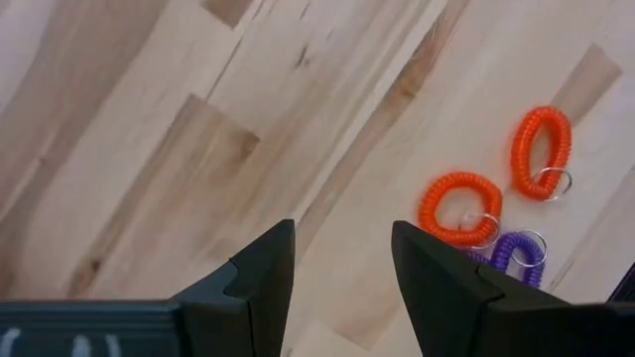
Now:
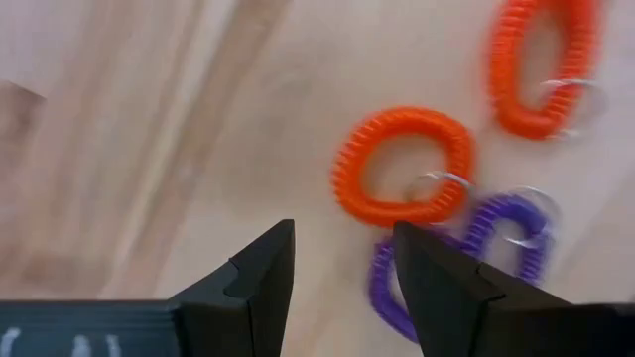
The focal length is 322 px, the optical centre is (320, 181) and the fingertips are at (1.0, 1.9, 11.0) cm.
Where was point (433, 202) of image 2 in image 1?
[476, 232]
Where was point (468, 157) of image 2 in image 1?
[498, 205]
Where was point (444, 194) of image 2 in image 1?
[483, 227]
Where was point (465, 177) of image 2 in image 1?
[496, 217]
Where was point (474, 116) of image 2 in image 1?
[502, 182]
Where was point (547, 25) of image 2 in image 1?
[543, 136]
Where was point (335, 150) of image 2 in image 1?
[422, 192]
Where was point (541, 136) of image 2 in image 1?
[539, 199]
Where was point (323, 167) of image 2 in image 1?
[413, 202]
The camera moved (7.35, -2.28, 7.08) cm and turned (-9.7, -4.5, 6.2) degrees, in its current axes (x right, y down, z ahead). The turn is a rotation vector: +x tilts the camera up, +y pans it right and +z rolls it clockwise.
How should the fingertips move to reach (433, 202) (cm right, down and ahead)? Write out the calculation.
Same point in image 1: (476, 232)
Lens distortion: small
Without the rotation = (476, 232) rotated by (9.7, 4.5, -6.2) degrees = (509, 159)
Parallax in x = 509 - 433 = 76 px
Pixels from centre = 509 - 320 = 189 px
Depth = (focal length * move right - pixels from centre * move ahead) / parallax = (322 * 7.35 - 189 * 7.08) / 76 = (2366.7 - 1338.12) / 76 = 1028.58 / 76 = 13.5 cm
Right of the camera = (x - centre x) * depth / focal length = (433 - 320) * 13.5 / 322 = 4.7 cm
Down from the camera = (y - centre y) * depth / focal length = (202 - 181) * 13.5 / 322 = 0.9 cm
Offset = (right, down, depth) - fingertips = (4.7, 0.9, 13.5) - (1.0, 1.9, 11.0) = (3.7, -1.0, 2.5) cm
Between the fingers? no
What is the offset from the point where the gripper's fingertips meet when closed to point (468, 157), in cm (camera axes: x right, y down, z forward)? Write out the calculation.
Same point in image 1: (498, 205)
Lens distortion: small
Without the rotation = (498, 205) rotated by (9.7, 4.5, -6.2) degrees = (533, 128)
Parallax in x = 533 - 468 = 65 px
Pixels from centre = 533 - 320 = 213 px
Depth = (focal length * move right - pixels from centre * move ahead) / parallax = (322 * 7.35 - 213 * 7.08) / 65 = (2366.7 - 1508.04) / 65 = 858.66 / 65 = 13.2 cm
Right of the camera = (x - centre x) * depth / focal length = (468 - 320) * 13.2 / 322 = 6.1 cm
Down from the camera = (y - centre y) * depth / focal length = (157 - 181) * 13.2 / 322 = -1.0 cm
Offset = (right, down, depth) - fingertips = (6.1, -1.0, 13.2) - (1.0, 1.9, 11.0) = (5.1, -2.9, 2.2) cm
Between the fingers? no
